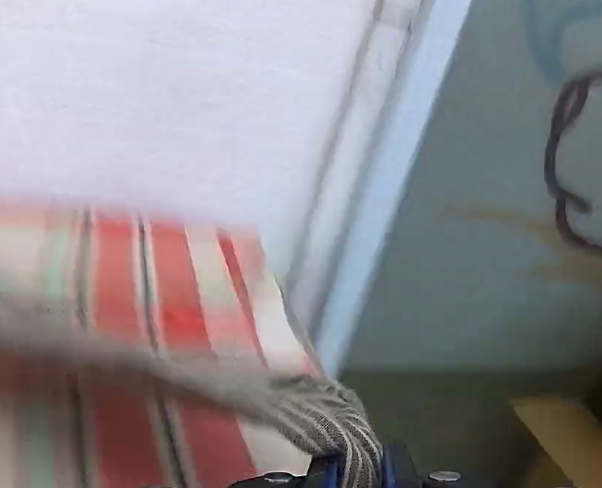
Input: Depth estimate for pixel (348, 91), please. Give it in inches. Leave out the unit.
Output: 17.6
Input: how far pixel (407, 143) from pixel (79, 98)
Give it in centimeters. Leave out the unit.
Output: 27.9
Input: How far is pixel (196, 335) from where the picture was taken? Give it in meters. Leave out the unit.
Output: 0.349
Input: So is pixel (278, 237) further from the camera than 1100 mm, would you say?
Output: No
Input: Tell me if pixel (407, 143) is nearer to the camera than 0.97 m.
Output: Yes
